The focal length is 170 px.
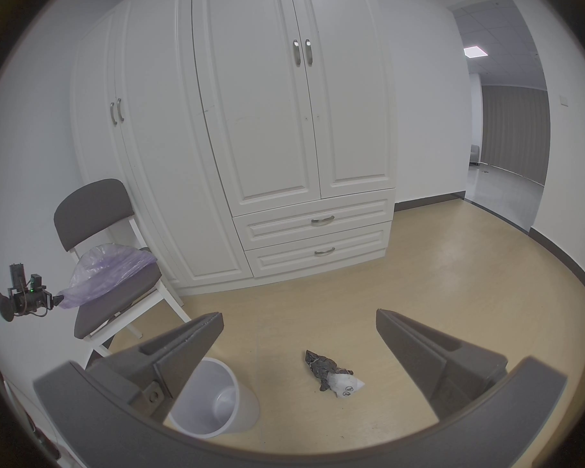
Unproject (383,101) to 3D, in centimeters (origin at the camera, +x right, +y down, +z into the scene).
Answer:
(37.9, -55.7, 52.5)

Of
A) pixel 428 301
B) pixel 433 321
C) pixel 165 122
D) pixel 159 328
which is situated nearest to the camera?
pixel 165 122

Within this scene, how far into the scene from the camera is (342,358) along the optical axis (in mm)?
526

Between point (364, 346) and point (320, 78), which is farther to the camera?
point (364, 346)

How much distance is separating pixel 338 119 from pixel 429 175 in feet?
4.587

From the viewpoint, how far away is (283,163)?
62.3cm

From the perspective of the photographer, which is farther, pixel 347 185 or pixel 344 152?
pixel 347 185

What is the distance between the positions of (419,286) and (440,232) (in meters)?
0.663

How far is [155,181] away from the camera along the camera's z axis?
57.0 centimetres

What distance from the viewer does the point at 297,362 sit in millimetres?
543

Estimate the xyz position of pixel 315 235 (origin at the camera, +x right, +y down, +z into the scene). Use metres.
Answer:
(0.110, 0.007, 0.800)

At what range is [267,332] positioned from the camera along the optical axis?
67.5 centimetres

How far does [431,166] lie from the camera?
4.121 feet

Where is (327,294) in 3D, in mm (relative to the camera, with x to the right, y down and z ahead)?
(176, 306, 810)

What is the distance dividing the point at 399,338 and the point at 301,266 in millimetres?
830

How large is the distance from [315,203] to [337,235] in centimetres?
21.1

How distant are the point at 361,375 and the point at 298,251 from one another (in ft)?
1.962

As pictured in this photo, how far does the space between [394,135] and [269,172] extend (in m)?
0.585

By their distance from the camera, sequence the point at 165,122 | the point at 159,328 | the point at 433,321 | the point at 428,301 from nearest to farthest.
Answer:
the point at 165,122 < the point at 433,321 < the point at 428,301 < the point at 159,328

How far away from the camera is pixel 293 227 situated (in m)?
0.763

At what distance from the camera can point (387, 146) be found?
625 millimetres

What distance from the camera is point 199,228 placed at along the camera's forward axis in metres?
0.706

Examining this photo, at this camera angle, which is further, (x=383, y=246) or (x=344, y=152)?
(x=383, y=246)
